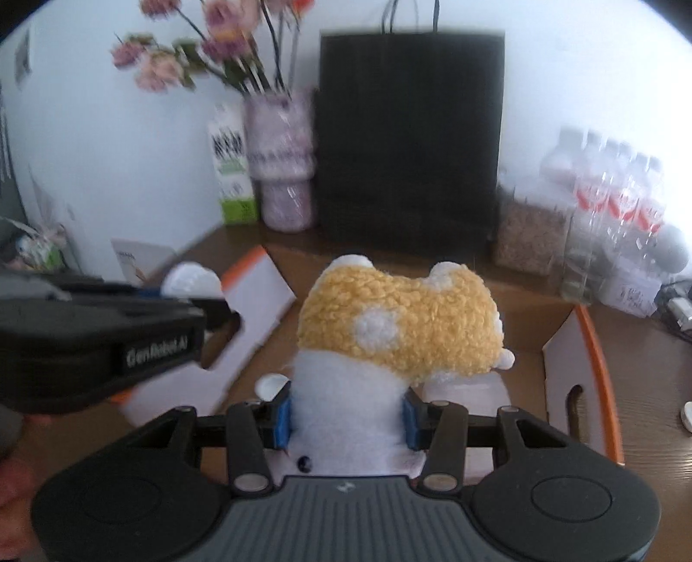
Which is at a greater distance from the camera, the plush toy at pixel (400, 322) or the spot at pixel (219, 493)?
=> the plush toy at pixel (400, 322)
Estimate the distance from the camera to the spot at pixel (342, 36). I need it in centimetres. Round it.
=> 32 cm
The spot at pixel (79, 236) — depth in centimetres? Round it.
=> 111 cm
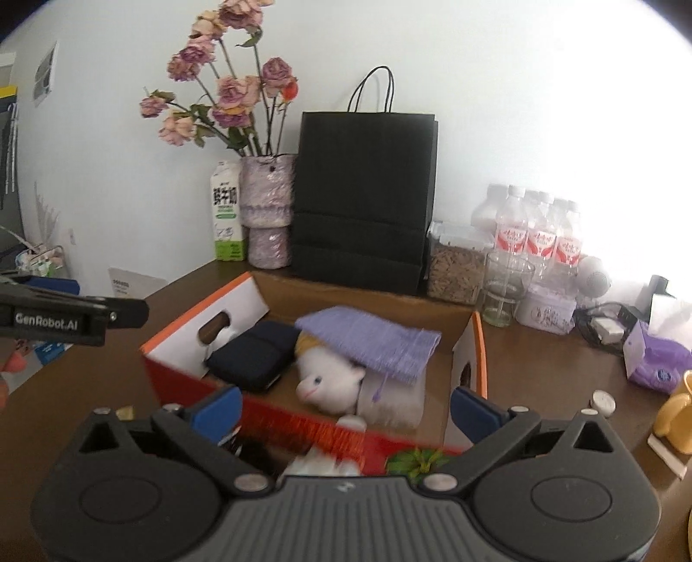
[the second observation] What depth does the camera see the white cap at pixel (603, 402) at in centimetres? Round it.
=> 31 cm
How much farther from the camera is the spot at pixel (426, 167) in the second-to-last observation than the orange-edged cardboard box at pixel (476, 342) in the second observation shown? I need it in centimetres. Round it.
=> 5 cm
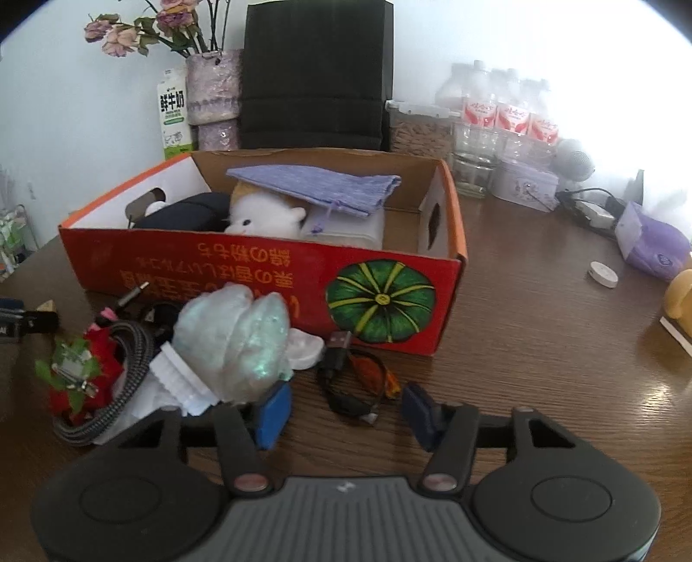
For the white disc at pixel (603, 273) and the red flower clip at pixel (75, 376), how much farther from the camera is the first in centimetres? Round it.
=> 15 cm
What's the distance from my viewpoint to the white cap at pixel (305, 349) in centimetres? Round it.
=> 19 cm
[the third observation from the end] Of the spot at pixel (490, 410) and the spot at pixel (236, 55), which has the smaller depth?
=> the spot at pixel (490, 410)
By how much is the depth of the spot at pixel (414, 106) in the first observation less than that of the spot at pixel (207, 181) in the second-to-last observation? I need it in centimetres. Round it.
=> 41 cm
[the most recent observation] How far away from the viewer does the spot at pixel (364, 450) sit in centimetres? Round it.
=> 15 cm
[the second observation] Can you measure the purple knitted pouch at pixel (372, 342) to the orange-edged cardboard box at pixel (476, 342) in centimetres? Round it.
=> 12 cm
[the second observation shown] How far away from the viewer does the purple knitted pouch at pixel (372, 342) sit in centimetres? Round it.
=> 35 cm
